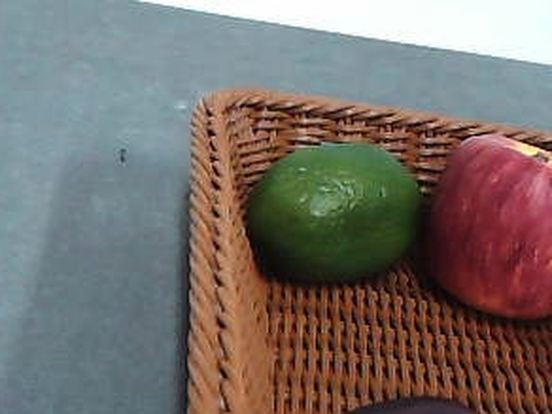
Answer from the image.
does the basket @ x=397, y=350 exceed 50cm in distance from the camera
Nope
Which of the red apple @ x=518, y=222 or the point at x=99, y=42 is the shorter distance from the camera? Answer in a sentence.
The red apple @ x=518, y=222 is closest.
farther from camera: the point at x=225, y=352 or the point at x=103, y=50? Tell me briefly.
Probably the point at x=103, y=50.
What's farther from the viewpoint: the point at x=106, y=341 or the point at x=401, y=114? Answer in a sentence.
The point at x=401, y=114, it's more distant.
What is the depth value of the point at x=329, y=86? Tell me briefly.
Somewhere near 62.5cm.
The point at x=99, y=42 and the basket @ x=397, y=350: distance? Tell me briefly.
Best guess: 37.2cm.
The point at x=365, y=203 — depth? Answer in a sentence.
Its depth is about 34.3cm.
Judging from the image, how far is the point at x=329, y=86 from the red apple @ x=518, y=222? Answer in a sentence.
I'd say 30.8cm.
